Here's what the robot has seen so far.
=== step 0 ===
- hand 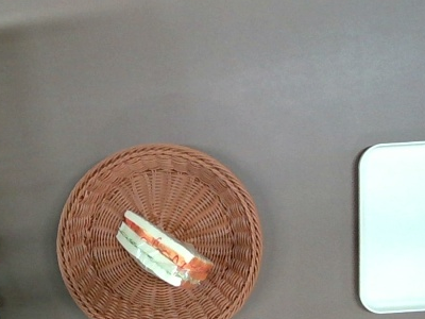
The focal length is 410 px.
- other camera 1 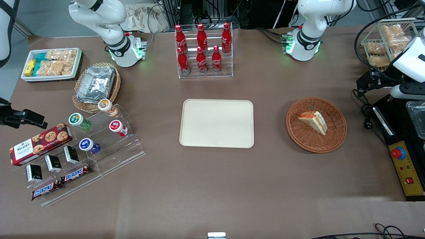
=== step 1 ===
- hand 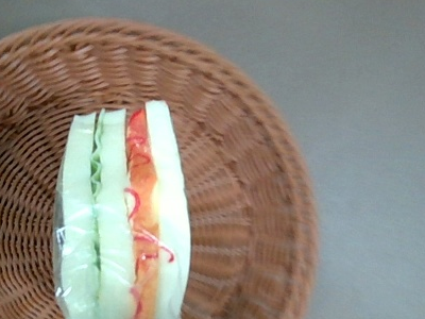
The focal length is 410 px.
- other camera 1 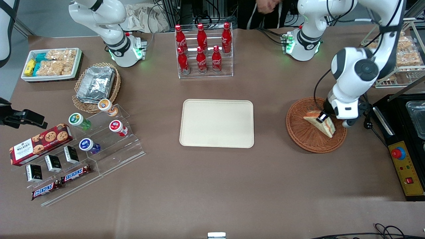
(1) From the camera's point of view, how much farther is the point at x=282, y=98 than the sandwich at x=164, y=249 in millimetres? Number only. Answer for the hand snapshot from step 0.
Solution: 110
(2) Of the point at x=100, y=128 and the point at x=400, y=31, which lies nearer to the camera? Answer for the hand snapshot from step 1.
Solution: point at x=100, y=128
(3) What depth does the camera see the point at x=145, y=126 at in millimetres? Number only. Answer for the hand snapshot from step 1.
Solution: 141
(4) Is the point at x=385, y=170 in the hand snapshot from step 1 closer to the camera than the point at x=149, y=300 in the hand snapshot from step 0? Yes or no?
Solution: Yes
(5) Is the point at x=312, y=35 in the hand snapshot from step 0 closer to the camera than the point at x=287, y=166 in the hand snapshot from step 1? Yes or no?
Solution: No
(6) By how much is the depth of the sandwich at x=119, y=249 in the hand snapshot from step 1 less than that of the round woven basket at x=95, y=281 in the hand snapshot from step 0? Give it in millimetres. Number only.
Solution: 477
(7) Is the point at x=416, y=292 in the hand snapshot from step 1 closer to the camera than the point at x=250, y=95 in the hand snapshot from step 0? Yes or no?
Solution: Yes
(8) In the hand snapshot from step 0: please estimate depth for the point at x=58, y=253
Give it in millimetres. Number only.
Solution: 563
